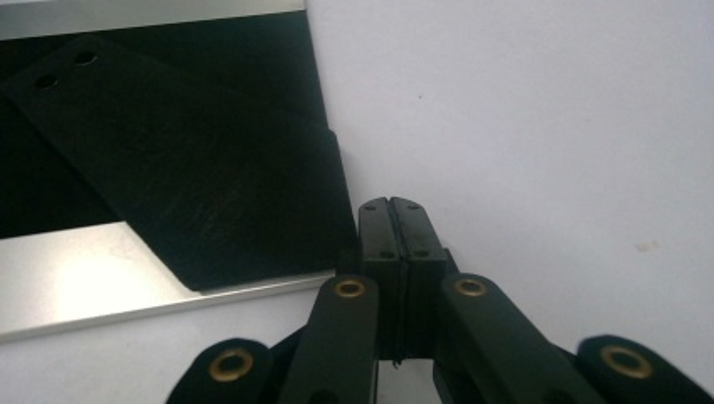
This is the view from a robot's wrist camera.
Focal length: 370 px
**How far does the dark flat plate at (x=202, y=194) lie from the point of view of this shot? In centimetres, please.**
11.9 centimetres.

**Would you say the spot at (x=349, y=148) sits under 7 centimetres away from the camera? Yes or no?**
No.

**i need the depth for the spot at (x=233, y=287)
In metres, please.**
0.107 metres.

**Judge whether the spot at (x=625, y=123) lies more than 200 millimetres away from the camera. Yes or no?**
No.

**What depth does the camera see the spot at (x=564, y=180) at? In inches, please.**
5.1 inches.

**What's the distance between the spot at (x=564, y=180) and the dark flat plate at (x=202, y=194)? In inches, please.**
4.9 inches.

